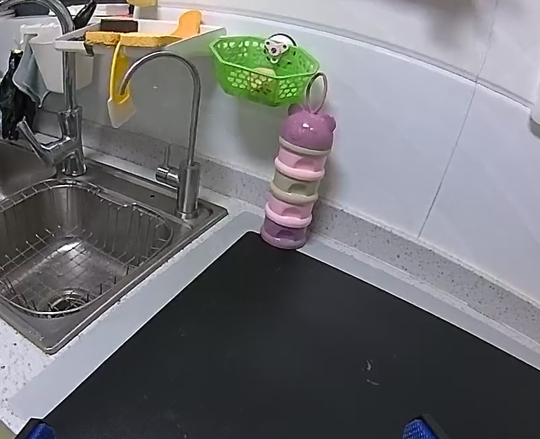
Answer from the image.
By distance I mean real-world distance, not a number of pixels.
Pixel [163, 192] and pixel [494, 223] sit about 56.8 centimeters from each other.
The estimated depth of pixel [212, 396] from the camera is 39.9 centimeters.
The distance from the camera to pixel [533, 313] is 57.8 centimeters.
